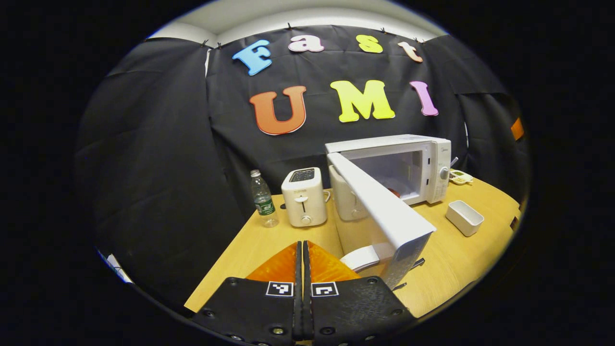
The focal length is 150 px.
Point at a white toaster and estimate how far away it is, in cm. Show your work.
Location: (301, 185)
Edges: (284, 200), (324, 194)
Span in the image = sqrt((324 - 284)**2 + (200 - 194)**2) = 40 px
Actual span ~ 11.4 cm
Depth = focal length * actual span / span in the image = 150 * 11.4 / 40 = 42.8 cm
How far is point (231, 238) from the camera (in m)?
0.726
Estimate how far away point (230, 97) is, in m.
0.680
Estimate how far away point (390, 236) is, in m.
0.082
